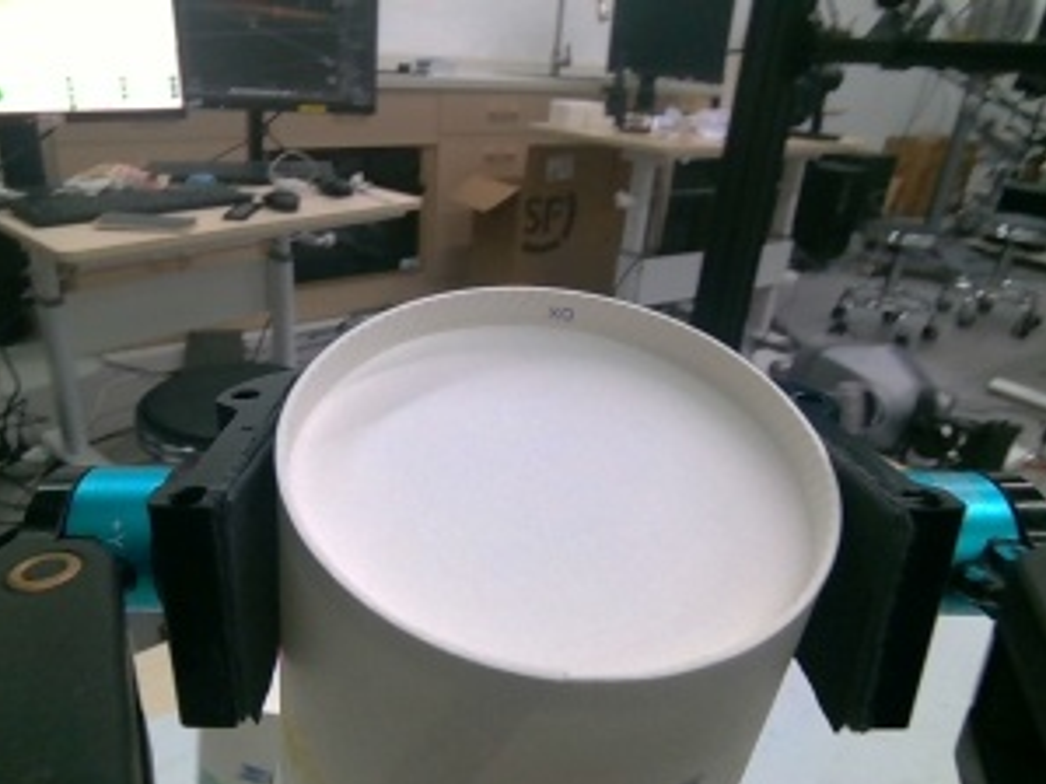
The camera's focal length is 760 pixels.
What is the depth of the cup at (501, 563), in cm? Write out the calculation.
Physical size ≈ 5.4 cm
Edge pixels: (281, 563), (830, 563)
Size in pixels = 830 − 281 = 549 px
Distance from the camera = focal length × physical size / size in pixels = 760 × 5.4 / 549 = 7.5 cm
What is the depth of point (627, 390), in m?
0.10
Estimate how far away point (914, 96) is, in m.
4.29
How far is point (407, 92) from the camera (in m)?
2.66
